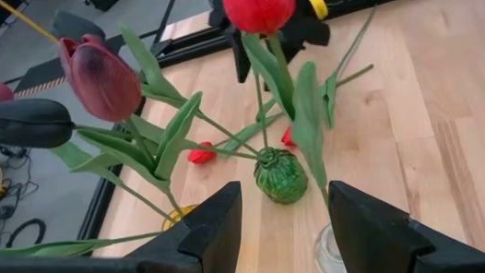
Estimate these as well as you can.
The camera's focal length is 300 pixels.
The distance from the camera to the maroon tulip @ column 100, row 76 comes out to 148 mm.
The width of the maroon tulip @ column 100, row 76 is 30 mm.
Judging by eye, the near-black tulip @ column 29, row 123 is 186 mm from the camera.
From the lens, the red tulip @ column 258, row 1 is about 143 mm away.
